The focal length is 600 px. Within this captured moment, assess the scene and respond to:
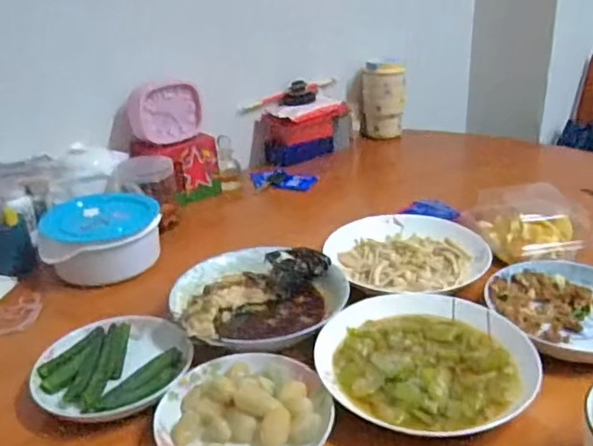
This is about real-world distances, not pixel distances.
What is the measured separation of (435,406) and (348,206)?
71.7 cm

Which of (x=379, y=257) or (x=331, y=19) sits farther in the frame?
(x=331, y=19)

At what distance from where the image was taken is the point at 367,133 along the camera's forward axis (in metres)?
1.351

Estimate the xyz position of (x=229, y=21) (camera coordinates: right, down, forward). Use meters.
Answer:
(-0.134, -0.402, 1.206)

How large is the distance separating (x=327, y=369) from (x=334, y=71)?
920 mm

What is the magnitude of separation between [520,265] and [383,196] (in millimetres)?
522

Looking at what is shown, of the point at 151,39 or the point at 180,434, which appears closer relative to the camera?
the point at 180,434

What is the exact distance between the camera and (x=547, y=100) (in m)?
1.488

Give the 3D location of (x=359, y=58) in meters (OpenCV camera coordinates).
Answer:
(0.144, -0.378, 1.388)

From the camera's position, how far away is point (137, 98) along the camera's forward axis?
3.248 feet

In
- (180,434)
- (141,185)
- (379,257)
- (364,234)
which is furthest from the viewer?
(141,185)

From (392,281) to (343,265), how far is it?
0.077 meters

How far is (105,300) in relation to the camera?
0.769 m

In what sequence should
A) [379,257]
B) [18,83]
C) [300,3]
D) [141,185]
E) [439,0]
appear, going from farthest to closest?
[439,0] > [300,3] > [18,83] > [141,185] > [379,257]

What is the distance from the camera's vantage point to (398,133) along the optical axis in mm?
1320

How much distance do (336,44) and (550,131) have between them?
577 millimetres

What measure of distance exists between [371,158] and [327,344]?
79.1cm

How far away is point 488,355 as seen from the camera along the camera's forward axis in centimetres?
59.5

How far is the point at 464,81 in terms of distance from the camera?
1583 mm

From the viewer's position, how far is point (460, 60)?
156.1cm

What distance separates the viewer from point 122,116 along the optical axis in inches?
40.51

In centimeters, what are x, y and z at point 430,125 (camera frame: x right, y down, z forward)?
(34.5, -25.3, 156.1)
